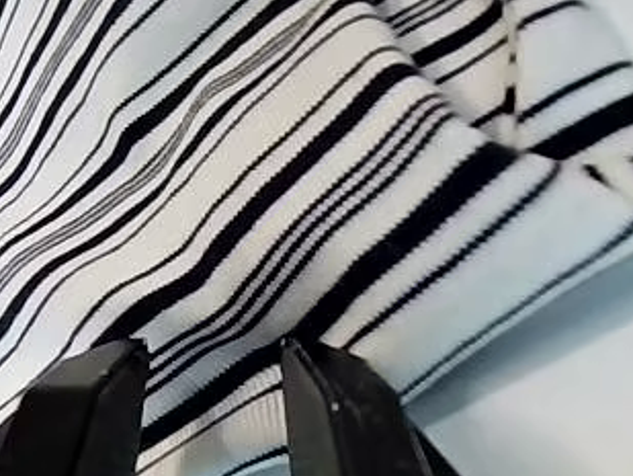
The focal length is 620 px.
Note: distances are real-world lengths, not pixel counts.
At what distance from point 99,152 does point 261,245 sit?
0.188ft

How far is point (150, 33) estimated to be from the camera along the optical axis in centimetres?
14.2

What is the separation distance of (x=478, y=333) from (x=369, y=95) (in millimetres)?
43

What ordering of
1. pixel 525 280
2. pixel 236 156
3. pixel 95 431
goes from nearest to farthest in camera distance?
1. pixel 95 431
2. pixel 525 280
3. pixel 236 156

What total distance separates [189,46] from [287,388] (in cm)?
8.3

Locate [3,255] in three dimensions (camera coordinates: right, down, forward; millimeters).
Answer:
(-76, 4, 144)

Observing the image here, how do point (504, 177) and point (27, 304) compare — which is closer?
point (504, 177)

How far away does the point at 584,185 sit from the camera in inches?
3.51

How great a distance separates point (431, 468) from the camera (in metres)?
0.065

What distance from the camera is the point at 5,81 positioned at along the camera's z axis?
0.556ft

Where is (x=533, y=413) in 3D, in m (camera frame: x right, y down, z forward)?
(0.030, 0.025, 0.089)

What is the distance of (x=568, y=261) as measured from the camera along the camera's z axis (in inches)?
3.45

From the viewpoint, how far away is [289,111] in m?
0.115

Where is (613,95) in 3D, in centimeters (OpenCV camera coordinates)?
(4.2, -1.9, 9.9)

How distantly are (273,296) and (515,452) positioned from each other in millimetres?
43

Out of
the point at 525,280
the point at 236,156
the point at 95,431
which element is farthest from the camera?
the point at 236,156

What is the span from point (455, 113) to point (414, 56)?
19 millimetres

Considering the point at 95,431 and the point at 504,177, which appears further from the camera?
the point at 504,177

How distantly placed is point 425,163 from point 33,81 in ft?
0.380

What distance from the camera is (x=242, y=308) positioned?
0.345 feet

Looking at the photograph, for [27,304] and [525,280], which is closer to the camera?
[525,280]

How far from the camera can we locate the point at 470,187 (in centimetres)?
9.1

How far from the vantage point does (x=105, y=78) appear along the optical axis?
146 mm
